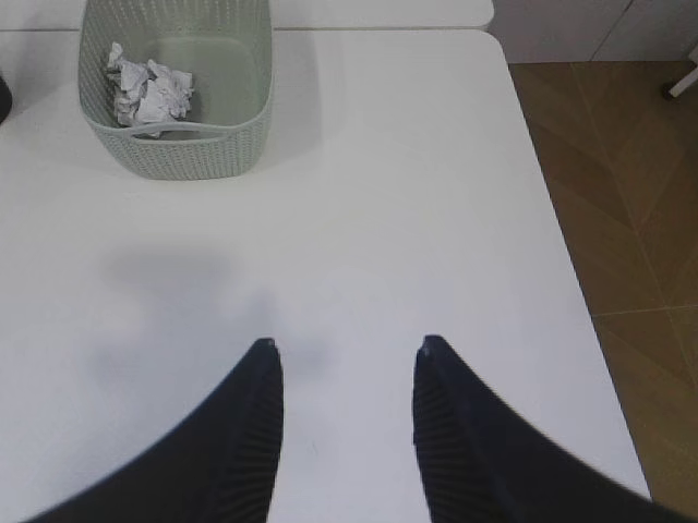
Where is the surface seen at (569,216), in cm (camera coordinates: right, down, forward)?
(54.2, -6.1, 133.2)

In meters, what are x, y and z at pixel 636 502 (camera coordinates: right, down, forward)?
(0.033, 0.030, 0.062)

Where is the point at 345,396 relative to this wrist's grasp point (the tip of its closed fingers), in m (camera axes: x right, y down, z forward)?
(-0.003, 0.098, 0.307)

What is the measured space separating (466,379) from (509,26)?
148.7cm

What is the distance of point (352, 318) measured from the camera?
17.97 inches

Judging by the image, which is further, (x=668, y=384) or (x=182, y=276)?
(x=668, y=384)

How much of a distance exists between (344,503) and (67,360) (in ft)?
0.785

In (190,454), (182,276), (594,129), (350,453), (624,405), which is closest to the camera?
(190,454)

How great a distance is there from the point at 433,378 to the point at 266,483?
0.119ft

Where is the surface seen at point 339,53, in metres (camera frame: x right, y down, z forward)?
(-0.012, -0.204, 0.586)

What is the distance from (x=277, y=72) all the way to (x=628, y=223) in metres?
1.099

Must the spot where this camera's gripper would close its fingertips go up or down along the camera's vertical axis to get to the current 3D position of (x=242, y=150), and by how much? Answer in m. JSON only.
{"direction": "up", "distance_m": 0.103}

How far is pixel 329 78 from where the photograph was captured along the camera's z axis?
1.868ft

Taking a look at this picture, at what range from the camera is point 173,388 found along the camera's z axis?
0.418 metres

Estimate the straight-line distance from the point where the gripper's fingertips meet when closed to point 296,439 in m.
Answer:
0.318

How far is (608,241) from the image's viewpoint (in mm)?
1313

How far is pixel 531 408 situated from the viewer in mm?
437

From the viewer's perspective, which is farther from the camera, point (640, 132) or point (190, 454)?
point (640, 132)

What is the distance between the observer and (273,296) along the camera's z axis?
458mm

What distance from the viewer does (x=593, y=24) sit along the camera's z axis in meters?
1.440

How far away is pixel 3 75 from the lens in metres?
0.530

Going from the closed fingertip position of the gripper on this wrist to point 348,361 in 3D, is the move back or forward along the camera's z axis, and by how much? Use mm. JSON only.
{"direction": "forward", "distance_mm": 319}

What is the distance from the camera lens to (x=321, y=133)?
0.538 metres

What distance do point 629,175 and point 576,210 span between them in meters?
0.199

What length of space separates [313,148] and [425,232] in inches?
5.47

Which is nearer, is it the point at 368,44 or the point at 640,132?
the point at 368,44

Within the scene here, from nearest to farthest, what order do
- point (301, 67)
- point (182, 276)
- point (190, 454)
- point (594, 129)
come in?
1. point (190, 454)
2. point (182, 276)
3. point (301, 67)
4. point (594, 129)
